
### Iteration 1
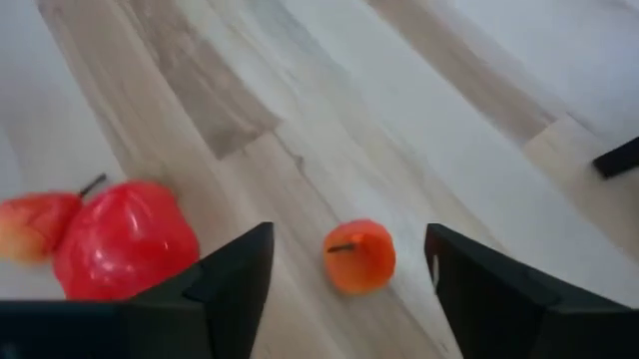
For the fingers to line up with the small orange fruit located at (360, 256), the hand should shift 0.6 cm right.
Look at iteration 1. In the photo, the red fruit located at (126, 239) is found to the left of the gripper.

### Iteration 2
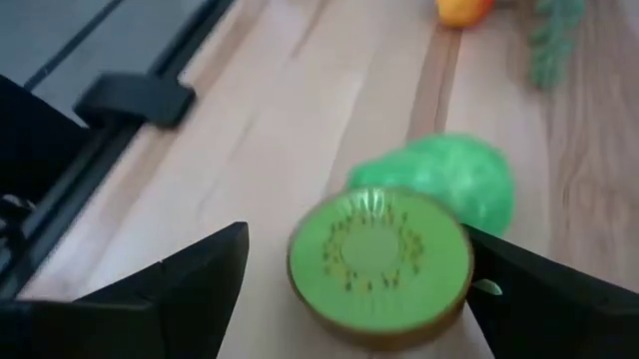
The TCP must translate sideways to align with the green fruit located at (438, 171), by 3.0 cm right.
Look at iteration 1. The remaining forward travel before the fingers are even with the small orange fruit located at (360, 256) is 1.9 cm.
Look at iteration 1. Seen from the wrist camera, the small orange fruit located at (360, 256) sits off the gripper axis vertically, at 2.1 cm down.
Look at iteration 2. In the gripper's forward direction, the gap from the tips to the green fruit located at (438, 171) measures 0.9 cm.
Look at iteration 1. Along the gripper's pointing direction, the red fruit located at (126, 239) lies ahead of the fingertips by 2.0 cm.
